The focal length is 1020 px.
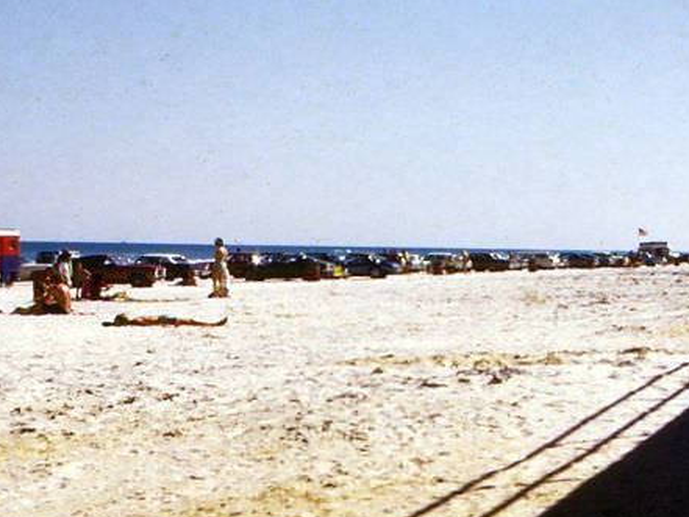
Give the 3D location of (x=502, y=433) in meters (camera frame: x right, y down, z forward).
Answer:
(1.44, 1.60, 9.47)

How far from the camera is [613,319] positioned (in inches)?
916

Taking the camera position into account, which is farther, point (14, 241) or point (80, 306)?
point (14, 241)

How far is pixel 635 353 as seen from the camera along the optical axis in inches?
589

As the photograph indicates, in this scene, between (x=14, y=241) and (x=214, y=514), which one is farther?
(x=14, y=241)

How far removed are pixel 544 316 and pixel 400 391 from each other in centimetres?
1382

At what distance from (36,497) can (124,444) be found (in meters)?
1.75

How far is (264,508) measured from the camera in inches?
281

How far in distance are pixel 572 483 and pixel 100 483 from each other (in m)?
3.60

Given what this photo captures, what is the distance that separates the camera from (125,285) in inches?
1551

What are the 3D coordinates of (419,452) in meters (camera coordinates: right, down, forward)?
(0.64, 1.66, 8.82)

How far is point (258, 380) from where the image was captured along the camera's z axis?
12.6 m

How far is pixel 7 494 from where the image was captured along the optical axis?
7553mm

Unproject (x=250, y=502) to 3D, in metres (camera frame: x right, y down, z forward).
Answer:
(-0.68, 1.75, 7.32)

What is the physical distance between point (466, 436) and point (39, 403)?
4.67 meters

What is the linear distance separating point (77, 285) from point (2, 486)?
22.5m

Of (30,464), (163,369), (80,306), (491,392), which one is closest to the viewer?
(30,464)

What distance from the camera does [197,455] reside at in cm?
881

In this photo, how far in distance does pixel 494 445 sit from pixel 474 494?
164cm

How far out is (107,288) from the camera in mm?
34433

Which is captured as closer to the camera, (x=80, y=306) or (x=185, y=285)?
(x=80, y=306)

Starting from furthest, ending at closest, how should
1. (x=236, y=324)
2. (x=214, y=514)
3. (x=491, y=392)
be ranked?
(x=236, y=324) → (x=491, y=392) → (x=214, y=514)

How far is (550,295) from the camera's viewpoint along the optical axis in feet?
118
